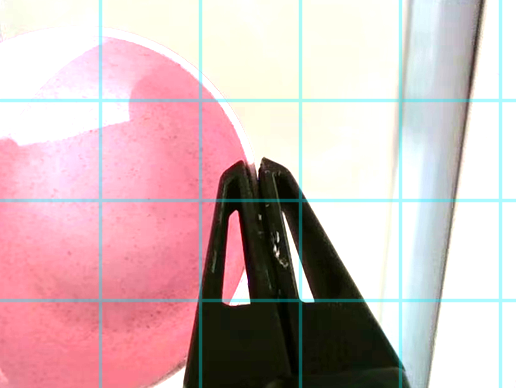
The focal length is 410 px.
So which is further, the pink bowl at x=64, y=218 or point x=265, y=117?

point x=265, y=117

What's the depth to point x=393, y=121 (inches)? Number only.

9.2

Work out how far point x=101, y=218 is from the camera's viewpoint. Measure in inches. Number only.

7.5

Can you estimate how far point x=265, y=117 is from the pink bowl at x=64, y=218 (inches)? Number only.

5.3

